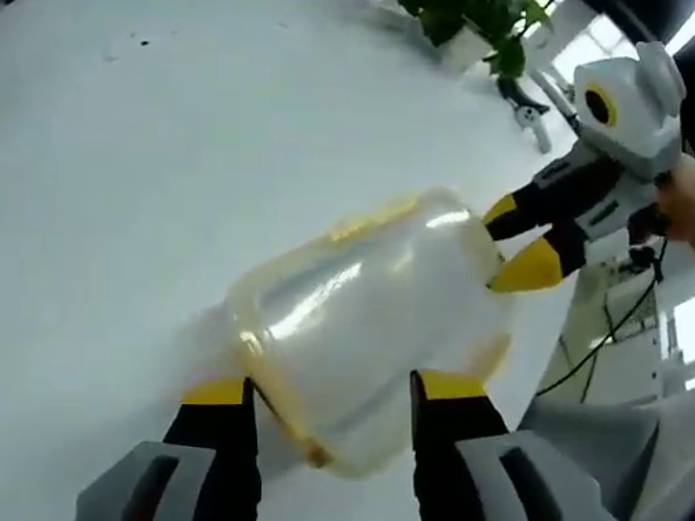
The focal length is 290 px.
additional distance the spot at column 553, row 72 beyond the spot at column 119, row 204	295 cm.
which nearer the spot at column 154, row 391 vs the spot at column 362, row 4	The spot at column 154, row 391.
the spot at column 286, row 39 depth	31 cm.
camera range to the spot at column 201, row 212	19 cm.
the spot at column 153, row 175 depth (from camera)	18 cm.
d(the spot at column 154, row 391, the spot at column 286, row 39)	42 cm.
